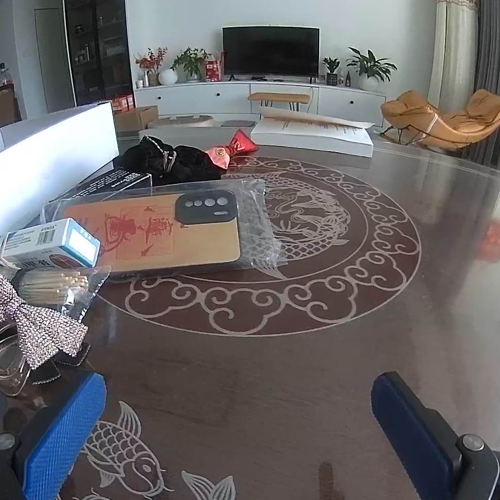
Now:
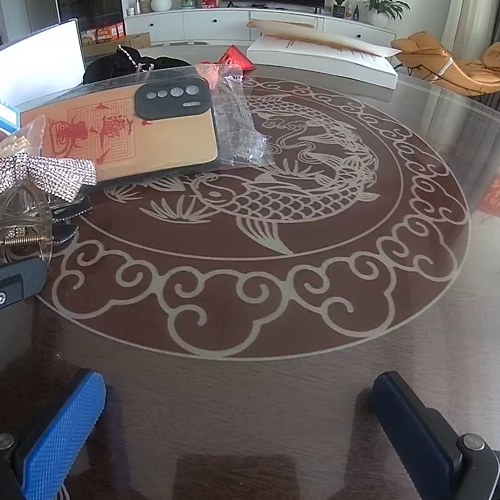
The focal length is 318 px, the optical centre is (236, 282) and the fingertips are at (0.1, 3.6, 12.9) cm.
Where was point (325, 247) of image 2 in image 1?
[309, 274]
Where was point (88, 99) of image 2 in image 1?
[138, 202]
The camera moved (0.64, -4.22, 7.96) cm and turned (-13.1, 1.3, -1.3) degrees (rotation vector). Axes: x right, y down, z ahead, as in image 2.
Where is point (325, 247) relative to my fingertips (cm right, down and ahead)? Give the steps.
In image 1: (309, 274)
Lens distortion: small
Without the rotation = (309, 274) rotated by (13.1, -1.3, 1.3) degrees = (305, 201)
Disparity in y = 201 - 247 = -46 px
Pixels from centre = 201 - 282 = -81 px
Depth = (focal length * move down - pixels from centre * move ahead) / disparity = (318 * (-4.22) - (-81) * 7.96) / (-46) = (-1341.96 - (-644.76)) / (-46) = -697.2 / (-46) = 15.2 cm
Right of the camera ≈ 4.4 cm
Down from the camera ≈ -1.7 cm
From the fingertips = (right, down, depth) - fingertips = (4.4, -1.7, 15.2) - (0.1, 3.6, 12.9) = (4.3, -5.3, 2.3) cm
Between the fingers? no
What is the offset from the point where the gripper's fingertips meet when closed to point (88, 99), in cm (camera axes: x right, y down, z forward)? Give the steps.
In image 1: (138, 202)
Lens distortion: too large to triangulate
Depth ≈ 18.1 cm
Right of the camera ≈ -10.6 cm
Down from the camera ≈ -13.0 cm
From the fingertips = (right, down, depth) - fingertips = (-10.6, -13.0, 18.1) - (0.1, 3.6, 12.9) = (-10.7, -16.6, 5.2) cm
Between the fingers? no
